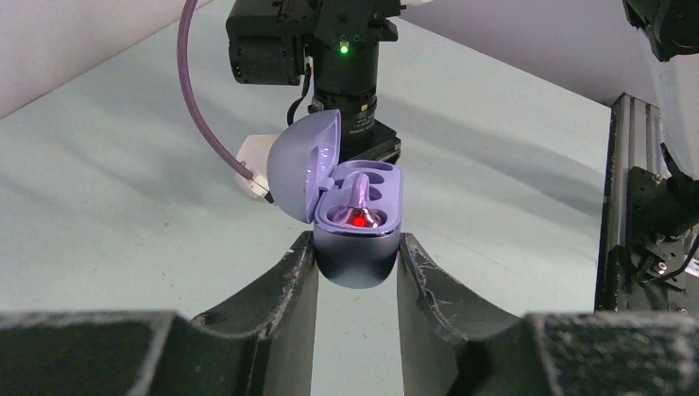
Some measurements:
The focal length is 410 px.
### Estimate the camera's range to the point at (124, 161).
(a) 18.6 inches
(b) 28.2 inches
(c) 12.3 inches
(a)

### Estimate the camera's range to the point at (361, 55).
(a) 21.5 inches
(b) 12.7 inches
(b)

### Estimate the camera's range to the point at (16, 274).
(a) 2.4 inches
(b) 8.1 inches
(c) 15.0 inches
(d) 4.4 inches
(c)

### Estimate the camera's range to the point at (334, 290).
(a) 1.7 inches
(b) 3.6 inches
(b)

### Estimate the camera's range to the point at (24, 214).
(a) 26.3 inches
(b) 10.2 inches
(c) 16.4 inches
(c)

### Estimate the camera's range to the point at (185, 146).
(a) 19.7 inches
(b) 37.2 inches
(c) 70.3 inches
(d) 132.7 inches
(a)

